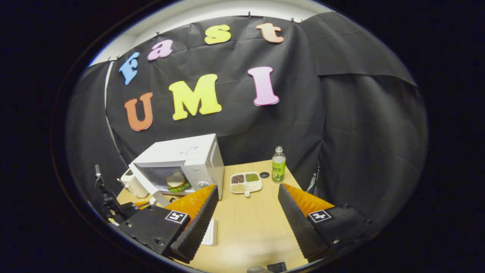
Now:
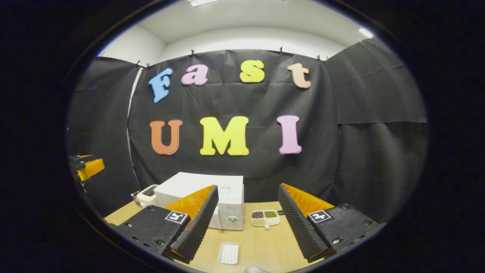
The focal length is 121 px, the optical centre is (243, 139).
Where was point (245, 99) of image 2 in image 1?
[212, 58]
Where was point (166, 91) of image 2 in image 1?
[134, 72]
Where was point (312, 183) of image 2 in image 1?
[298, 139]
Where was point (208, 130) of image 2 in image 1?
[177, 94]
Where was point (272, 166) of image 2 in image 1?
[249, 120]
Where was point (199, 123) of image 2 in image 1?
[168, 90]
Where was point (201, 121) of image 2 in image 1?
[170, 87]
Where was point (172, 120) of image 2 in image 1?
[143, 94]
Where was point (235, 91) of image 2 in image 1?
[200, 53]
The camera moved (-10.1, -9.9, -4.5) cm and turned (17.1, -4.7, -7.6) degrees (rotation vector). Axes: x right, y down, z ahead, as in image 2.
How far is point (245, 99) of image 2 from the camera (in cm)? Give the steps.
Same point in image 1: (212, 58)
Lens distortion: too large to triangulate
Estimated depth ≈ 83.2 cm
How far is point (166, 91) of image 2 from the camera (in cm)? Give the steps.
Same point in image 1: (134, 72)
Lens distortion: too large to triangulate
Estimated depth ≈ 78.2 cm
